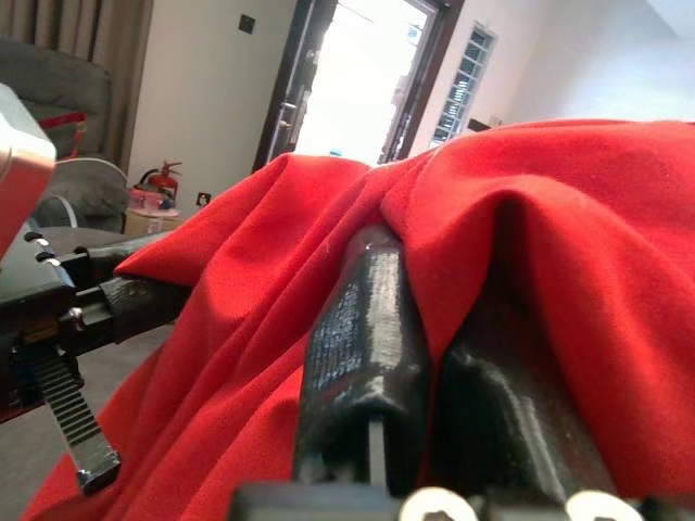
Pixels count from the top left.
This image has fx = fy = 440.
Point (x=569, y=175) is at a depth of 8.0 centimeters.
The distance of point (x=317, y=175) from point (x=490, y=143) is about 6.3 centimeters.
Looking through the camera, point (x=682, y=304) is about 6.1 centimeters away.
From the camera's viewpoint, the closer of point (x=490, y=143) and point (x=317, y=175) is point (x=490, y=143).
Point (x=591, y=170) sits 8.0 centimeters from the camera.
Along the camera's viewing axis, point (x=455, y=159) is 7.9 centimeters out.
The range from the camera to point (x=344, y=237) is 9.3 centimeters.
